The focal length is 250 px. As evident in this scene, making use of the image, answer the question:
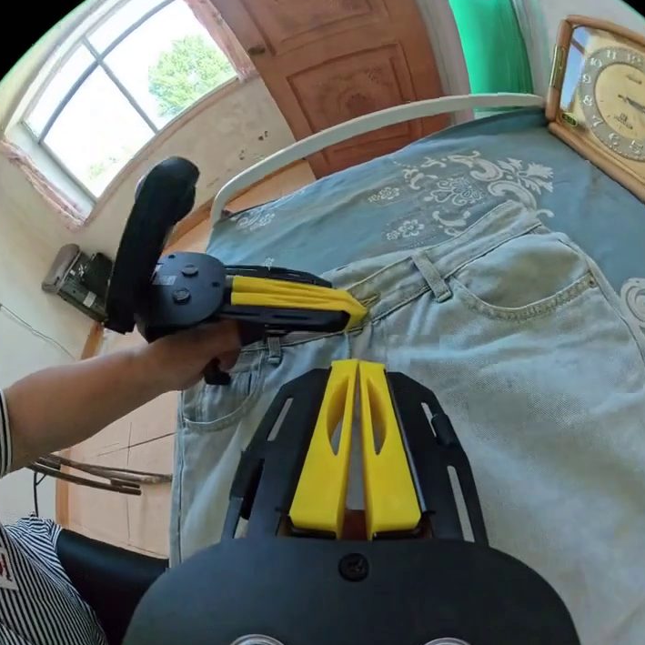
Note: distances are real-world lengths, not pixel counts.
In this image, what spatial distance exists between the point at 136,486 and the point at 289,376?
1.616 meters

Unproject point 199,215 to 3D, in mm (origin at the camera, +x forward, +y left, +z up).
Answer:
(2737, 1437, 1288)

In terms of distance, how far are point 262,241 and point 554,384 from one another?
0.480 metres

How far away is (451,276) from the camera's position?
23.7 cm

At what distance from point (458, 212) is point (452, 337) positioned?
0.217 meters

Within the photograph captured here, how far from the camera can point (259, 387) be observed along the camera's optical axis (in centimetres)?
27.6

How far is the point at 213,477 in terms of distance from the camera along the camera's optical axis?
236mm

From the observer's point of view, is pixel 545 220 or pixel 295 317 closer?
pixel 295 317

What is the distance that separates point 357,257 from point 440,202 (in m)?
0.159

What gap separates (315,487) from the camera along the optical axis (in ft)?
0.197

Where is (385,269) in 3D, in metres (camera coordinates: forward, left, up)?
(0.273, -0.067, 0.059)

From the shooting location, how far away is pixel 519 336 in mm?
178

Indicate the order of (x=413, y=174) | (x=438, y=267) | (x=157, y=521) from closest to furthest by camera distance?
(x=438, y=267) → (x=413, y=174) → (x=157, y=521)

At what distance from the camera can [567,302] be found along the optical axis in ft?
0.533

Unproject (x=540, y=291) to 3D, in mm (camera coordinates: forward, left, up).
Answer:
(181, -198, 39)

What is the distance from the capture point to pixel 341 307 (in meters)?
0.196

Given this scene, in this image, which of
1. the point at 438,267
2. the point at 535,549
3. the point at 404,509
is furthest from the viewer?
the point at 438,267

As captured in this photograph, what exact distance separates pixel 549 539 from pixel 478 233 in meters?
0.319

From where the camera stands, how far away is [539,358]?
0.162 meters

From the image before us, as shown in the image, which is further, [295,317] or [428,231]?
[428,231]

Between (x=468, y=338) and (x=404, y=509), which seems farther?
(x=468, y=338)

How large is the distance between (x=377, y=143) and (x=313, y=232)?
53.02 inches

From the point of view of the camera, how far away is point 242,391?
0.935ft
